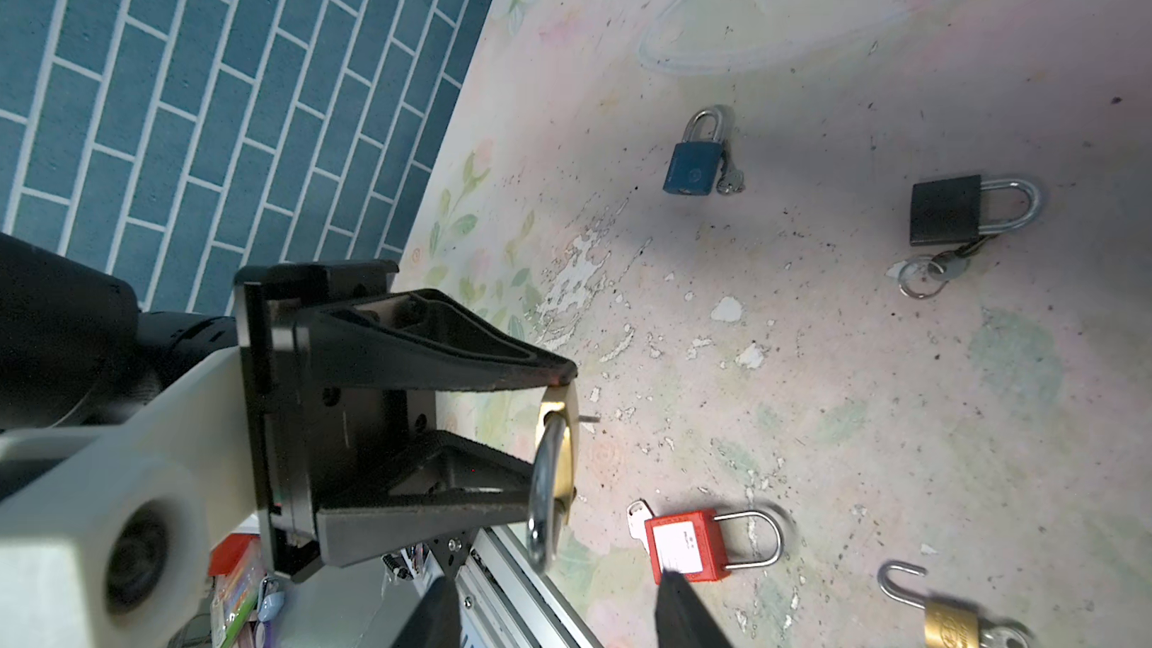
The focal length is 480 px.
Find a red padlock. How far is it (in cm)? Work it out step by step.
Pixel: (682, 539)
Edges: (642, 541), (781, 553)
Apparent span = sqrt((781 - 642)^2 + (553 - 541)^2) = 140 px
Real span ≈ 8.5 cm
Distance = focal length * real span / apparent span = 480 * 8.5 / 140 = 29.1 cm
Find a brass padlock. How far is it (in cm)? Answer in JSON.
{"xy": [956, 633], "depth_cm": 22.1}
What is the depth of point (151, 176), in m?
0.54
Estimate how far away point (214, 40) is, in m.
0.53
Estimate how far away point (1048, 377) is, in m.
0.22
